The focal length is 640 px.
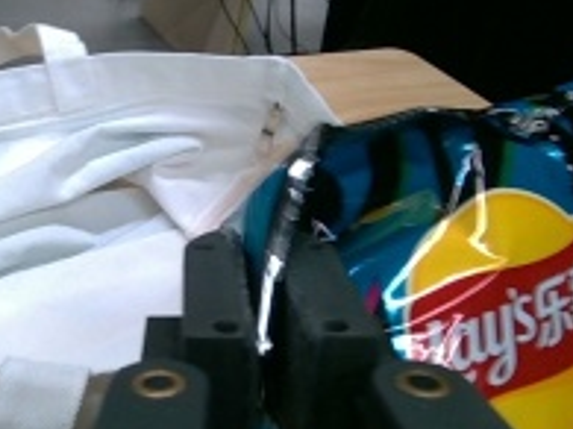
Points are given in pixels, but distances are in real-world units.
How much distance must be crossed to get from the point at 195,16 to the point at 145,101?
5.174 ft

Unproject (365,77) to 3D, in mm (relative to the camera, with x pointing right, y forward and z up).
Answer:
(74, 644, 132)

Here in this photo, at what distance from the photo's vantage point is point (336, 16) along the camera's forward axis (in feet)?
5.203

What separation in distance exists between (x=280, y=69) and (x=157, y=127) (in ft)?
0.247

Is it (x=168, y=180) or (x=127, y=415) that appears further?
(x=168, y=180)

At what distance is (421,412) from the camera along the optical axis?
0.223 feet

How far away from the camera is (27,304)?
0.305 meters

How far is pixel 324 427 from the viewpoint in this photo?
0.081 m

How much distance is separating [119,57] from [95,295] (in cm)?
13.2

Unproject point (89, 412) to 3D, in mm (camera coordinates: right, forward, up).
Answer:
(-54, 168, -55)

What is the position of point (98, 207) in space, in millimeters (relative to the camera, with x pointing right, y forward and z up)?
(-108, 357, 4)

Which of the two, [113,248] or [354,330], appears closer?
[354,330]

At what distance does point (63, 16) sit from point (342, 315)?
2.143m

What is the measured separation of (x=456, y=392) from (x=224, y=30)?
5.726ft

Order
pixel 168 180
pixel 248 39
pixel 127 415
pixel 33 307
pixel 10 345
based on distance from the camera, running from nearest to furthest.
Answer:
pixel 127 415 < pixel 10 345 < pixel 33 307 < pixel 168 180 < pixel 248 39

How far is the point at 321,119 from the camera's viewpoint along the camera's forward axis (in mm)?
337

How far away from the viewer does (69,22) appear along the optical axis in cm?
198.0

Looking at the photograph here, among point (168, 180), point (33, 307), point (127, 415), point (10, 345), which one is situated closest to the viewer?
point (127, 415)

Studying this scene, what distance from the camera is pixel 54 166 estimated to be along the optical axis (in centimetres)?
33.4

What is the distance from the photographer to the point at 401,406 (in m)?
0.069

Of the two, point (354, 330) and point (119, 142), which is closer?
point (354, 330)

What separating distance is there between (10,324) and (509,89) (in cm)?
140.4

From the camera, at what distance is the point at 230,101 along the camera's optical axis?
36.0 centimetres
